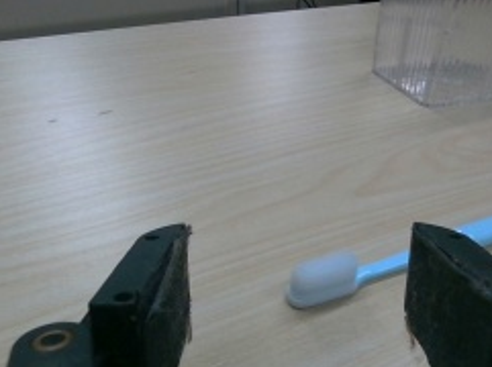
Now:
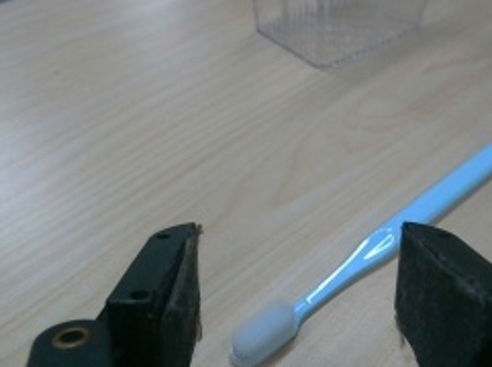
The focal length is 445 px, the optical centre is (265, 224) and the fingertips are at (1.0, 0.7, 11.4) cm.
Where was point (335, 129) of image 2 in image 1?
[430, 152]
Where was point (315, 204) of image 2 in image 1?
[396, 202]
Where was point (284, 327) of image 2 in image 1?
[345, 280]
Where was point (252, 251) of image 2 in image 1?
[327, 223]
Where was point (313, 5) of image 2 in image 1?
[427, 61]
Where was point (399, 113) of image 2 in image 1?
out of view
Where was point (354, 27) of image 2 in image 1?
[466, 83]
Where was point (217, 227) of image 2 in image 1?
[298, 199]
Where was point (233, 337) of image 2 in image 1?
[294, 273]
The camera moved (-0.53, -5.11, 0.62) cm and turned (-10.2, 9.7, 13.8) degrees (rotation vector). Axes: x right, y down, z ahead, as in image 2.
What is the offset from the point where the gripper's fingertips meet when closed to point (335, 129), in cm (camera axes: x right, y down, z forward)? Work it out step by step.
Same point in image 1: (430, 152)
Lens distortion: small
With the camera's turn undone = (430, 152) rotated by (10.2, -9.7, -13.8) degrees = (324, 44)
Shift in y = 44 − 129 = -85 px
Pixels from centre = 44 − 224 = -180 px
Depth = (focal length × move down − pixels from centre × move ahead) / shift = (445 × (-5.11) − (-180) × 0.62) / (-85) = (-2273.95 − (-111.6)) / (-85) = -2162.35 / (-85) = 25.4 cm
Right of the camera = (x − centre x) × depth / focal length = (335 − 265) × 25.4 / 445 = 4.0 cm
Down from the camera = (y − centre y) × depth / focal length = (129 − 224) × 25.4 / 445 = -5.4 cm
From the fingertips = (right, down, depth) − fingertips = (4.0, -5.4, 25.4) − (1.0, 0.7, 11.4) = (3.0, -6.1, 14.0) cm
Would closing now pinch that exact spot? no
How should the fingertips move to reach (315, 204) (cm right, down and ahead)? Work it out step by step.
Same point in image 1: (396, 202)
Lens distortion: small
With the camera's turn undone = (396, 202) rotated by (10.2, -9.7, -13.8) degrees = (302, 102)
Shift in y = 102 − 204 = -102 px
Pixels from centre = 102 − 224 = -122 px
Depth = (focal length × move down − pixels from centre × move ahead) / shift = (445 × (-5.11) − (-122) × 0.62) / (-102) = (-2273.95 − (-75.64)) / (-102) = -2198.31 / (-102) = 21.6 cm
Right of the camera = (x − centre x) × depth / focal length = (315 − 265) × 21.6 / 445 = 2.4 cm
Down from the camera = (y − centre y) × depth / focal length = (204 − 224) × 21.6 / 445 = -1.0 cm
From the fingertips = (right, down, depth) − fingertips = (2.4, -1.0, 21.6) − (1.0, 0.7, 11.4) = (1.4, -1.7, 10.2) cm
Would closing now pinch that exact spot? no
